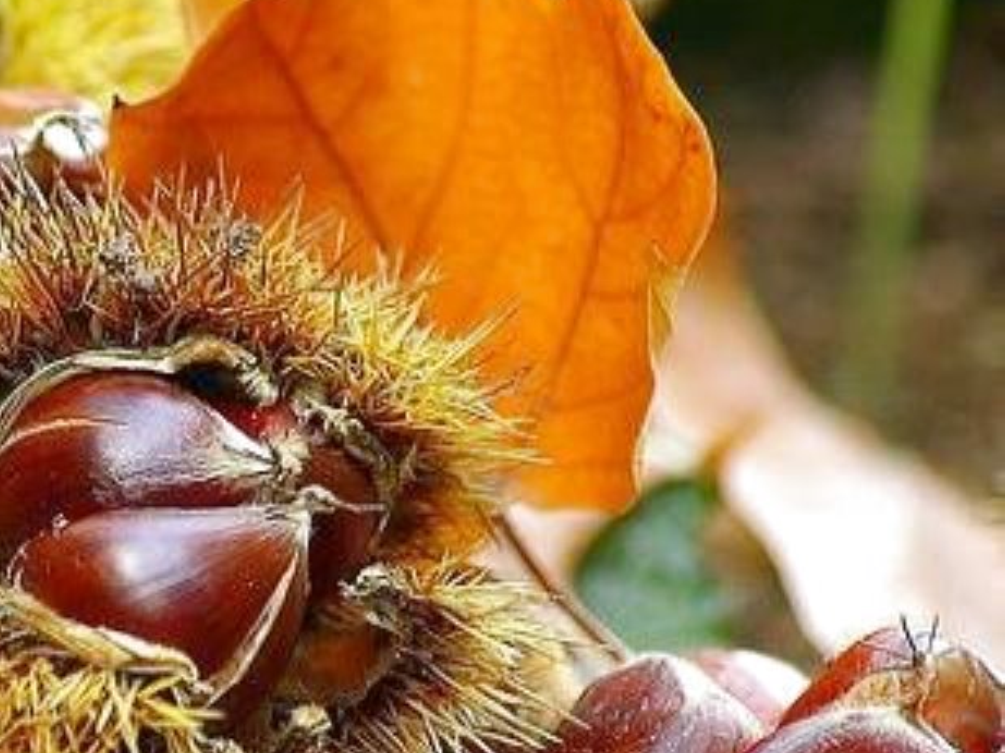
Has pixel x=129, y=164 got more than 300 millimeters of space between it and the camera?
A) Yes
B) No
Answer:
A)
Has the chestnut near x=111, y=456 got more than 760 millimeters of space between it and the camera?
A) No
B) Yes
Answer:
A)
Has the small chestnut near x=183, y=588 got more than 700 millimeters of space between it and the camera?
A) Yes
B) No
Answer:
B)
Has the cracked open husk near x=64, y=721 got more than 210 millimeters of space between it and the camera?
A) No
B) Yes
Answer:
B)
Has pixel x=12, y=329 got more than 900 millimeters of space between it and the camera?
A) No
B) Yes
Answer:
A)
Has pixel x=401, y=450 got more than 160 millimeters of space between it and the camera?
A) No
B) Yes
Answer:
B)
